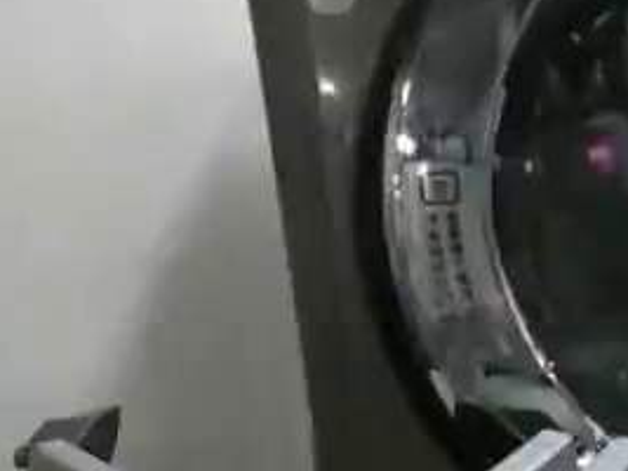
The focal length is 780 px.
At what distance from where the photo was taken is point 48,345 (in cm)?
129.7

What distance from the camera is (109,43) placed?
133.4cm

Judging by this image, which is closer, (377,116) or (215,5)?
(377,116)

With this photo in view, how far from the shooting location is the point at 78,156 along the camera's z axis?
132.2 cm

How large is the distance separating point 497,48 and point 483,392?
0.223 meters

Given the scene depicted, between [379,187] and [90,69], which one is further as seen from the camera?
[90,69]

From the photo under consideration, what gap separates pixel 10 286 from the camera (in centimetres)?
131.1

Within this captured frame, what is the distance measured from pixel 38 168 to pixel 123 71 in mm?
224

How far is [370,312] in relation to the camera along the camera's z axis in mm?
563

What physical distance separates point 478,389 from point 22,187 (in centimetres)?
103.7

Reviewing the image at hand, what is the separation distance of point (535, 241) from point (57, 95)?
1012 millimetres

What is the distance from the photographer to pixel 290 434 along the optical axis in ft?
4.121

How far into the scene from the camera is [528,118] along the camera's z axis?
556 mm

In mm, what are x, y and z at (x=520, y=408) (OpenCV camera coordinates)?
(131, 110, 506)

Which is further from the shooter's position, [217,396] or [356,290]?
[217,396]

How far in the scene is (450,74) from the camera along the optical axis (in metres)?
0.521

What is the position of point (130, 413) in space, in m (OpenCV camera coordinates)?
(-0.308, 0.296, 1.278)

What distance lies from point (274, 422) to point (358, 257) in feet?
2.492

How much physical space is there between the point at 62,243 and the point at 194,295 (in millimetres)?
249

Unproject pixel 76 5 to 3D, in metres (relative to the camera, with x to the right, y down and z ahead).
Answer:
(-0.421, -0.405, 1.345)

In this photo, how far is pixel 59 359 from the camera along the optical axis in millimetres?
1294
